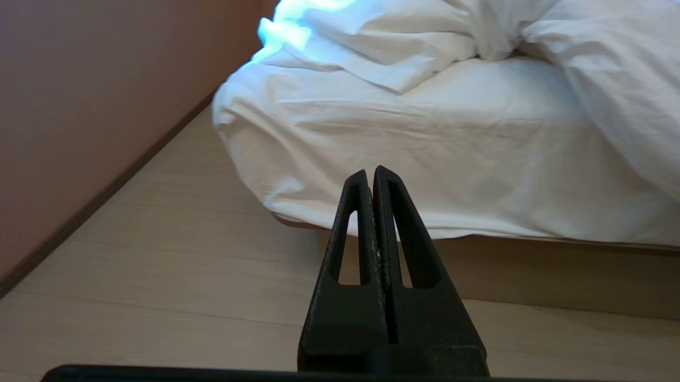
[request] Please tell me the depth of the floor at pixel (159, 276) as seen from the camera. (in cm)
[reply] Around 99 cm.
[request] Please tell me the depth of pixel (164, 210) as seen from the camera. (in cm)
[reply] Around 117 cm.
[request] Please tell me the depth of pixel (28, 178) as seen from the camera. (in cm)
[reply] Around 102 cm.
